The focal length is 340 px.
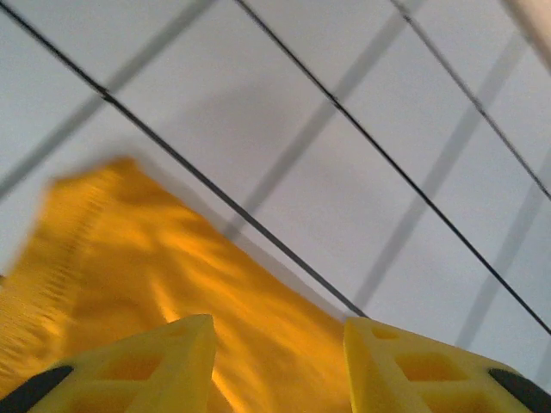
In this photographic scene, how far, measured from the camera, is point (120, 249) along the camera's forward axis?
0.560ft

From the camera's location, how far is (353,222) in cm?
23.1

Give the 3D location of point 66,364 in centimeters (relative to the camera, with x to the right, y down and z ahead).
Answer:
(-4.0, 3.0, 6.5)

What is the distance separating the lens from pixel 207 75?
19.9 centimetres

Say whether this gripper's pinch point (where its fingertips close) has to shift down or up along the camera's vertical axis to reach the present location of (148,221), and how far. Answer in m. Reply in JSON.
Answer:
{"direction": "up", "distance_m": 0.028}

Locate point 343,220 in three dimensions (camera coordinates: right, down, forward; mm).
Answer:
(47, 8, 229)

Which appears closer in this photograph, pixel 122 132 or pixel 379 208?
pixel 122 132

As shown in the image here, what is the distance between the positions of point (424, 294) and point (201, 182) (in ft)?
0.591

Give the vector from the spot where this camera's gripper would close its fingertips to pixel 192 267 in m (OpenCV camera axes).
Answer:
(-0.044, -0.003, 0.086)

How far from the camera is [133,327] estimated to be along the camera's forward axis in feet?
0.566

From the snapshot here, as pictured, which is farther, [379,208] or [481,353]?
[481,353]

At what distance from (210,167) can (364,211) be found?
0.109 m

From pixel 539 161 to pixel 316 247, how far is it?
244 mm

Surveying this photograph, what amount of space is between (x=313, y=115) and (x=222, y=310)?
134 mm

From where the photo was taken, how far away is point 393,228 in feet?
0.798

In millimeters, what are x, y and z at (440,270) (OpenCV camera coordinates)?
(127, 47, 258)

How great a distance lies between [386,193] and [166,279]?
0.158 m

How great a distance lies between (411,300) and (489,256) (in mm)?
88

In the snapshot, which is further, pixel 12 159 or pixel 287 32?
pixel 287 32

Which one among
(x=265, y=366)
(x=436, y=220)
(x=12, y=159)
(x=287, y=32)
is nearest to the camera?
(x=12, y=159)

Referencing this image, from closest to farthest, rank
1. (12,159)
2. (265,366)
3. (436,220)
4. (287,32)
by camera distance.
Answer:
1. (12,159)
2. (265,366)
3. (287,32)
4. (436,220)

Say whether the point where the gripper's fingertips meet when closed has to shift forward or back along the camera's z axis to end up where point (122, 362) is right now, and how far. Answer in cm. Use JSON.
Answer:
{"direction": "back", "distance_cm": 2.4}

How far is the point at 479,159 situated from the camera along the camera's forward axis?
0.919ft

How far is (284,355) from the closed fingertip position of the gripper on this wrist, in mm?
114

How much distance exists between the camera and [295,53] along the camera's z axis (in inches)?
8.73

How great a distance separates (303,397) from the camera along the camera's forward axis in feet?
0.660

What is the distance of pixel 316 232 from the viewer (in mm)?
220
